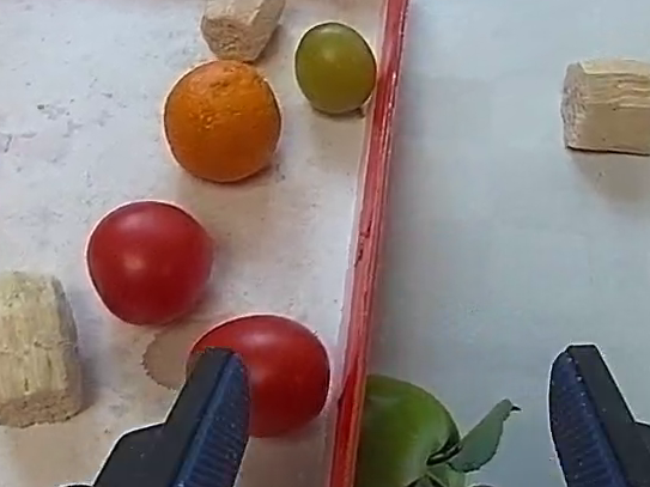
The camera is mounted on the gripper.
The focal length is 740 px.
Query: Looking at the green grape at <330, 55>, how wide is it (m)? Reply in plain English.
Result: The width across the green grape at <330, 55> works out to 0.025 m.
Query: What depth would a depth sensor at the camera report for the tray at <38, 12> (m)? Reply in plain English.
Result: Measured from the camera, the tray at <38, 12> is 0.250 m away.
